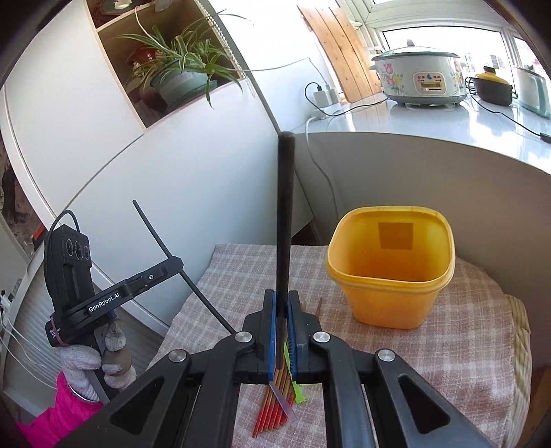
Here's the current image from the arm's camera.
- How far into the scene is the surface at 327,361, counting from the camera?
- 6.4 cm
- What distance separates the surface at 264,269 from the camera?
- 45.6 cm
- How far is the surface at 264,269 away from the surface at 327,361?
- 39.6 cm
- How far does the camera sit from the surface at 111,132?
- 31.8 cm
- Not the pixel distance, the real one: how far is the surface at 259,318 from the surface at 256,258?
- 40.2 cm
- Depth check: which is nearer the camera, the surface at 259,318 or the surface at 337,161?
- The surface at 259,318
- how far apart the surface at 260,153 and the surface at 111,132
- 40.3 cm
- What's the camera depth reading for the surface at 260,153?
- 55.4 cm
